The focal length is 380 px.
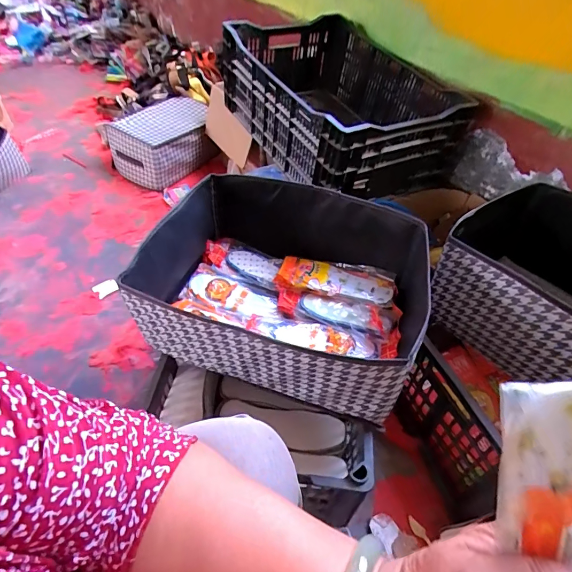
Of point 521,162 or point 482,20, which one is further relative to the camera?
point 482,20

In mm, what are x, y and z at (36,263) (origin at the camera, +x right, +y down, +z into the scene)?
(-804, -72, 1224)

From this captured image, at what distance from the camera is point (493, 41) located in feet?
4.69

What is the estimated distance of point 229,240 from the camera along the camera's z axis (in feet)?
2.58

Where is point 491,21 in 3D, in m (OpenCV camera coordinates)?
(0.737, -0.948, 1.360)

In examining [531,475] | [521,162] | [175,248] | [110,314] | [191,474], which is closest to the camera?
[531,475]

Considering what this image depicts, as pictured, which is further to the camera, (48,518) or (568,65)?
(568,65)

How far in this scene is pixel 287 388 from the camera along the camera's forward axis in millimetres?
566

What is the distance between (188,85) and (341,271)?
51.58 inches

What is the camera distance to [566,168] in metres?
0.82

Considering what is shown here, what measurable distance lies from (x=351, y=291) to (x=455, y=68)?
0.75 meters

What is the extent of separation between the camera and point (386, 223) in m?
0.69

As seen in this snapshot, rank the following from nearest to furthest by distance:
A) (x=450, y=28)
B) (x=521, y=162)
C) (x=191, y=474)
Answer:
(x=191, y=474) → (x=521, y=162) → (x=450, y=28)

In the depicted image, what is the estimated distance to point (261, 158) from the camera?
4.187 feet

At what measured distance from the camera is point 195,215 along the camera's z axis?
0.69 m

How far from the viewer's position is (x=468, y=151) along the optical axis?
3.283 feet

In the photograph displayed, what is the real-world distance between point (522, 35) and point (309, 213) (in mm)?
1385

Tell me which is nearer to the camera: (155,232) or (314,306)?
(155,232)

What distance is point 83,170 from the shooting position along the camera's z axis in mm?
1672

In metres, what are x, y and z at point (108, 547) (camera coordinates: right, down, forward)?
(-0.115, 0.169, 0.246)

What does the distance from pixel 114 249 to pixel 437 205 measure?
3.332 feet

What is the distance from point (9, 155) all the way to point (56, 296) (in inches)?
36.34

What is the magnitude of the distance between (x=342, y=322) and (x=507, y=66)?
0.83m
